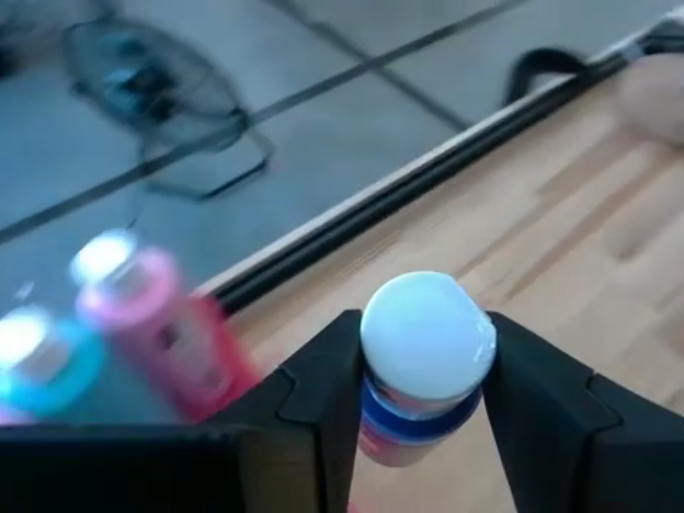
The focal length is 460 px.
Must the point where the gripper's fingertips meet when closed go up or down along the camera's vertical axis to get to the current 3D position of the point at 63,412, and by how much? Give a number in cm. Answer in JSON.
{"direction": "down", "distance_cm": 5.2}

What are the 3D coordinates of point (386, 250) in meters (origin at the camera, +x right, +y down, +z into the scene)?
(0.043, -0.006, 0.429)

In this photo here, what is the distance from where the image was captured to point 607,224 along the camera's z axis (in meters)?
0.43

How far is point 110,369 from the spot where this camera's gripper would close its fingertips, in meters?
0.19

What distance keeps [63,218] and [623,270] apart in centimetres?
180.5

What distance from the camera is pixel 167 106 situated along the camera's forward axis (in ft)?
4.99

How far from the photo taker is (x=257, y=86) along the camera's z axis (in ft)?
7.06

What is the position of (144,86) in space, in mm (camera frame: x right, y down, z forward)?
(-591, -514, 1439)

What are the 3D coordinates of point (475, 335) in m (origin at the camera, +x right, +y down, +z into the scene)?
(0.026, 0.015, 0.087)

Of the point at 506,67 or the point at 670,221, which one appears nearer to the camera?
the point at 670,221

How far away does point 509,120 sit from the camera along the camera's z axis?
509 mm

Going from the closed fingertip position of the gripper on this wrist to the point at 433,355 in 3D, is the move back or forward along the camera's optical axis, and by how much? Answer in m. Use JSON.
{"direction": "back", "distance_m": 0.023}

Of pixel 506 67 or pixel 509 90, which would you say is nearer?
pixel 509 90

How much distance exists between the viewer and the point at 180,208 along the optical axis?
1703mm

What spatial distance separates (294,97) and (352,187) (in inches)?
25.19

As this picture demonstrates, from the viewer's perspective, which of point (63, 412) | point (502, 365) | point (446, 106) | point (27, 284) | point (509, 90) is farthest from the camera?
point (446, 106)

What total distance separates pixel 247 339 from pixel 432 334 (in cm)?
31.4

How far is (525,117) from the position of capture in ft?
1.68

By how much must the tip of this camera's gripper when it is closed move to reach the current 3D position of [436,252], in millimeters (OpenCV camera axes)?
(69, -23, 315)

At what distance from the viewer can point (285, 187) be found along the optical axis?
173.7 cm

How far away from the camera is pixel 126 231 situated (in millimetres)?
1651

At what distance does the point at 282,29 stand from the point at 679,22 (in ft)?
7.20

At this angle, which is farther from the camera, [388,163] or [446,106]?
[446,106]

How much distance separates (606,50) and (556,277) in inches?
14.82

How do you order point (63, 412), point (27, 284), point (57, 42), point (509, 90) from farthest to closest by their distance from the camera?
1. point (57, 42)
2. point (27, 284)
3. point (509, 90)
4. point (63, 412)

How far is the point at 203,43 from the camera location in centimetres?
240.7

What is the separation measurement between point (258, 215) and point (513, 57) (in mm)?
1491
